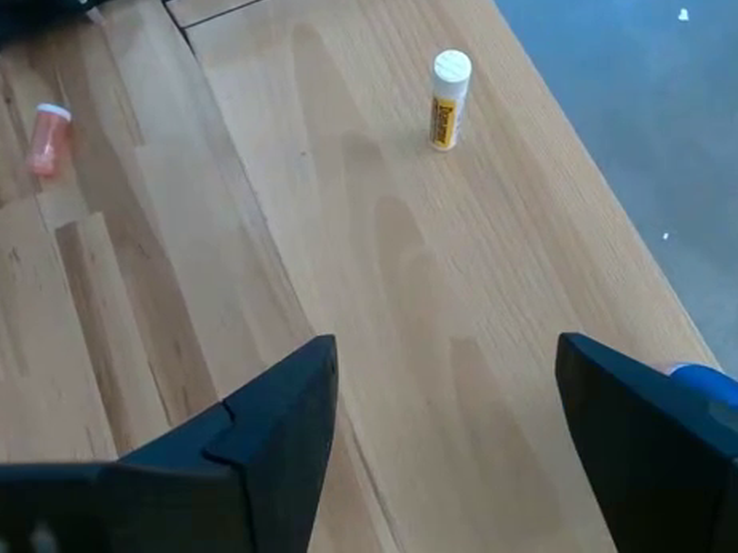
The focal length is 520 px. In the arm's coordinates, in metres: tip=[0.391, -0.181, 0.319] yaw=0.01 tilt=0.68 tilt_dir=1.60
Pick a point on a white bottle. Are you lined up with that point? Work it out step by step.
White bottle: at (451, 71)
Going straight down, the gripper lands at: (429, 405)
Offset right in the image ≈ 0.009 m
Offset up in the image ≈ 0.151 m
Image right, in the arm's axes = (cos(yaw), sin(yaw)) = (cos(0.01), sin(0.01)) = (1.000, 0.010)
Image up, in the arm's axes = (-sin(yaw), cos(yaw)) = (-0.010, 1.000)
Move = offset right × image right + offset up × image up = 0.009 × (1.000, 0.010) + 0.151 × (-0.010, 1.000) = (0.007, 0.151) m
Goal = tip + move = (0.391, -0.181) + (0.007, 0.151) = (0.398, -0.030) m
Distance to move = √(0.007² + 0.151²) = 0.151 m
Lined up (within 0.02 m)? 0.151 ≥ 0.02, so no
